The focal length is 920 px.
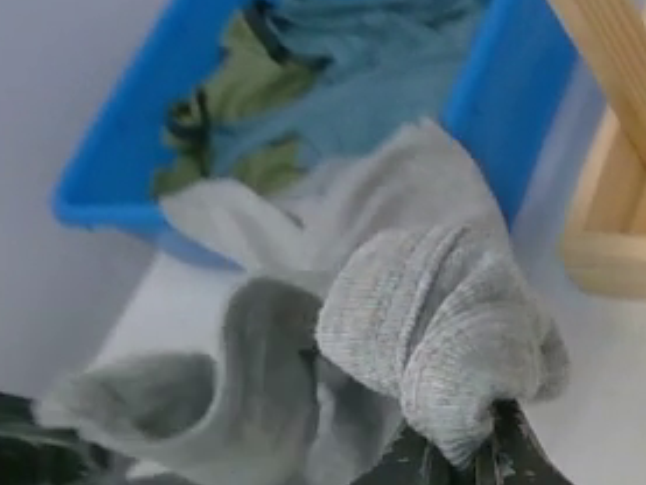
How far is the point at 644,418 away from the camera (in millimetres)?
485

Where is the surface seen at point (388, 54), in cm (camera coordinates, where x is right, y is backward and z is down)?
(5.5, -75.8, -15.4)

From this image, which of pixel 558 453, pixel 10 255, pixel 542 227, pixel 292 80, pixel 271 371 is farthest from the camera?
pixel 10 255

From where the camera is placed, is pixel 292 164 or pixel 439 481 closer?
pixel 439 481

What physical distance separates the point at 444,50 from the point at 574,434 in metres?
0.335

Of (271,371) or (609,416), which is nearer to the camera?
(271,371)

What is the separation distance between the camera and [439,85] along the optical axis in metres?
0.701

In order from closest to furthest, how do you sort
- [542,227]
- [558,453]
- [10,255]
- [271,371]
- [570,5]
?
[271,371] → [570,5] → [558,453] → [542,227] → [10,255]

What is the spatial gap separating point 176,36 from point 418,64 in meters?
0.239

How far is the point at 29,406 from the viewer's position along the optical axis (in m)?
0.241

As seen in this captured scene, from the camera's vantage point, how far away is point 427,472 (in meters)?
0.103

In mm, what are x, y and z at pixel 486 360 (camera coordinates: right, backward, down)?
(22, -120, 16)

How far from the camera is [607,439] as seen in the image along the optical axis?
0.493 m

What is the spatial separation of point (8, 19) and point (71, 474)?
27.49 inches

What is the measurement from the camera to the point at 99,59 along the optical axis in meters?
0.909

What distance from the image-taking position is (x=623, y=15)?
508 millimetres

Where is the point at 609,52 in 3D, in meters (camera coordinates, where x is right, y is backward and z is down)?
(0.161, -0.501, -0.108)

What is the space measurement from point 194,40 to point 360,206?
37.4cm

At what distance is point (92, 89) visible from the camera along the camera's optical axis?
90.7cm

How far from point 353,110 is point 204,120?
5.86 inches

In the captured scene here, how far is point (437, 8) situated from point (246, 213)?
0.818ft

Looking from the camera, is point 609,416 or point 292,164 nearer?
point 609,416

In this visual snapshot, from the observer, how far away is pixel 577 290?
56.3cm
